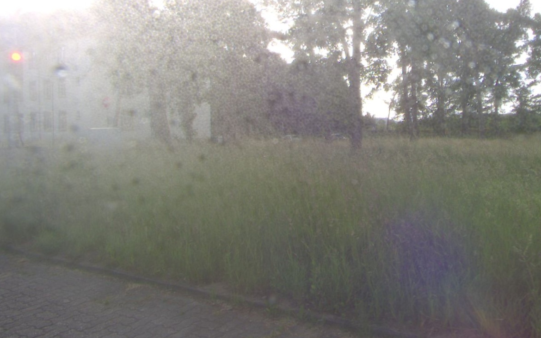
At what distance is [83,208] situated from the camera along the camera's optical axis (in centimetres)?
642

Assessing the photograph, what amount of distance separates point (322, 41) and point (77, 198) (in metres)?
14.7

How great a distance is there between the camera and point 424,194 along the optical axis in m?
4.05

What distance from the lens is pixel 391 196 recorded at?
4.42 metres

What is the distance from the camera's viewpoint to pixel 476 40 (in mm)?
45605

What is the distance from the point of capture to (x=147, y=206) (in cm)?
522

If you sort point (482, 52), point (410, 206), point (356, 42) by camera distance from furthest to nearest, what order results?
point (482, 52)
point (356, 42)
point (410, 206)

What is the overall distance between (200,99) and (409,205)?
24.4 meters

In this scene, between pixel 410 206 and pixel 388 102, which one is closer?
pixel 410 206

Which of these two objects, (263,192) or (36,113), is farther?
(36,113)

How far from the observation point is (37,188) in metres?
7.02

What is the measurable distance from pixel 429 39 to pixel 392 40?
76.8 inches

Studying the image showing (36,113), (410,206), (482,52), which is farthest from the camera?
(36,113)

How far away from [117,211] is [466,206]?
14.1 ft

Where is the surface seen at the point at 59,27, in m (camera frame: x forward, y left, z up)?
(16.12, 6.92, 4.55)

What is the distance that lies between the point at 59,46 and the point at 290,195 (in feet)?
47.0

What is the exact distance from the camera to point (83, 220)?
6277mm

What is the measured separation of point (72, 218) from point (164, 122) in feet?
41.4

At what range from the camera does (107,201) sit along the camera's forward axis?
638 cm

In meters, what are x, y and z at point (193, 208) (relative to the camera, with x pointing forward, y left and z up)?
(5.10, 0.80, -0.40)

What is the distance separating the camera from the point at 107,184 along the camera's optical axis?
6271mm

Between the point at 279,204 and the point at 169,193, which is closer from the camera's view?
the point at 279,204

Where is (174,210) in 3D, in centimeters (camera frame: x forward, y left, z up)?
(536, 105, -44)
